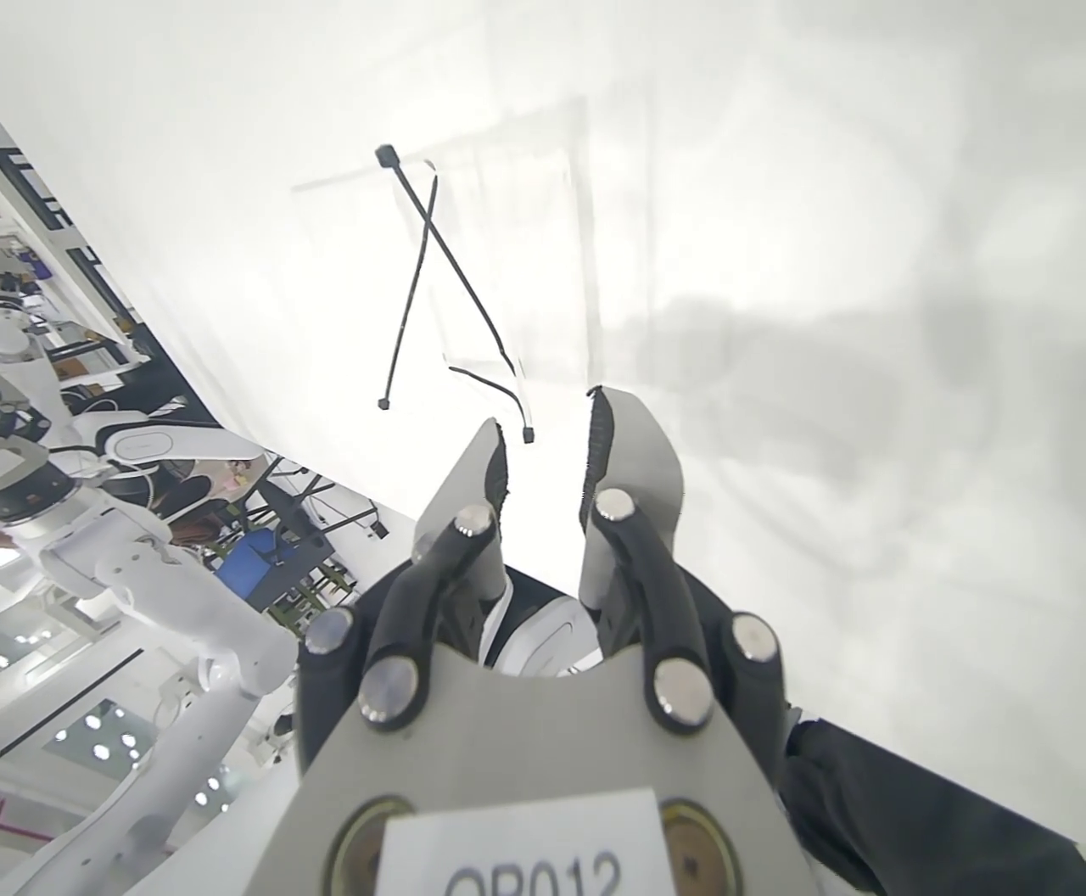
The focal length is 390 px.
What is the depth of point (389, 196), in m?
0.170
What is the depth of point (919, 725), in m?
0.164
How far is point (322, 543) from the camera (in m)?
2.663
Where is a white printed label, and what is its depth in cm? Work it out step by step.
Pixel: (601, 844)
Opposite edges: (383, 842), (663, 842)
Size in the image = 663 − 383 = 280 px
Real size ≈ 3.2 cm
Depth = focal length × real size ÷ size in the image = 390 × 3.2 ÷ 280 = 4.5 cm
